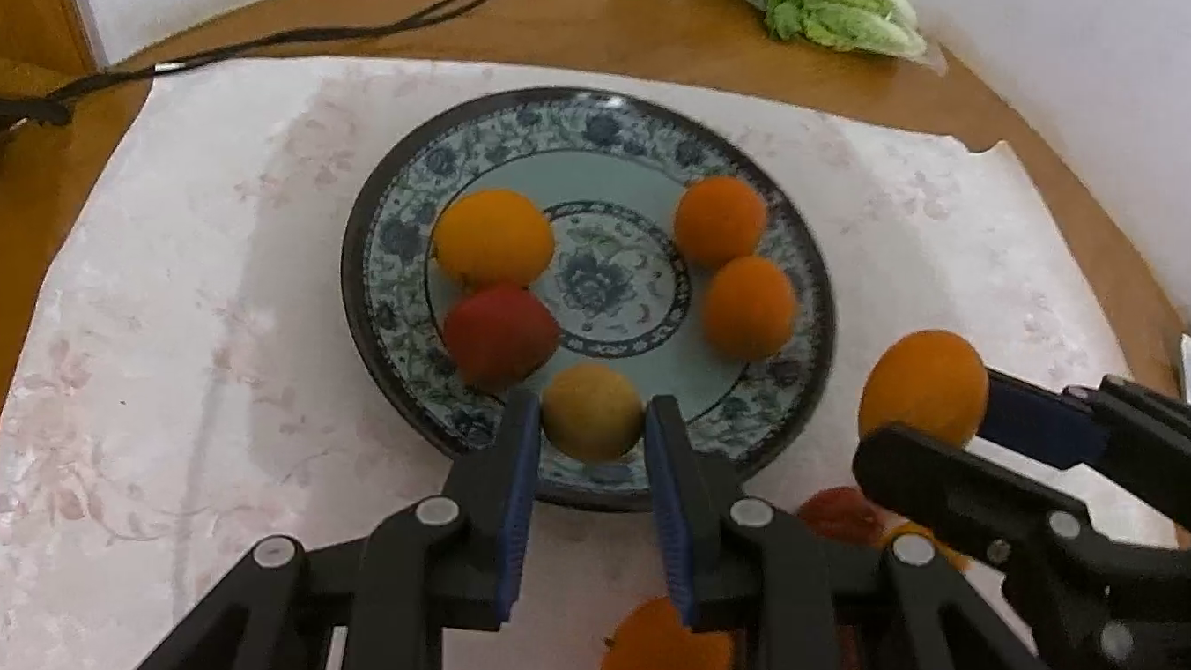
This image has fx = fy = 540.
With the gripper at the image centre, which of its sides is more likely to bump the white floral cloth at (195,405), right or left?

left

Which side should I shove the white floral cloth at (195,405) from, right or left, so it slides out of the frame across the more distant side edge?

left

